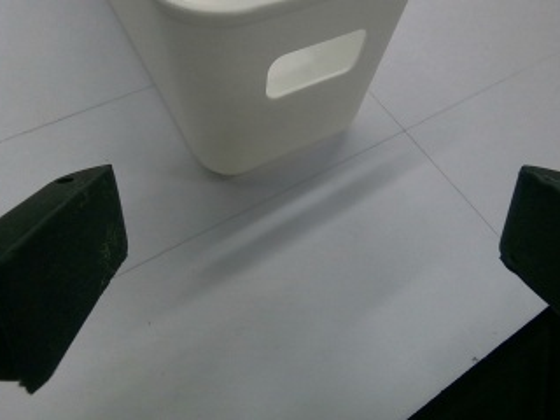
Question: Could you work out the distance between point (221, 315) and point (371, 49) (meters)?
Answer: 0.122

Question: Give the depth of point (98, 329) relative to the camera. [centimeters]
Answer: 15.2

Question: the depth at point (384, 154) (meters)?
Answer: 0.199

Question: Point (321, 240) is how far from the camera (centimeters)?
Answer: 17.5

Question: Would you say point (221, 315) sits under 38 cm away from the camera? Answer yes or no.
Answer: yes

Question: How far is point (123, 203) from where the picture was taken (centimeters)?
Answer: 17.6

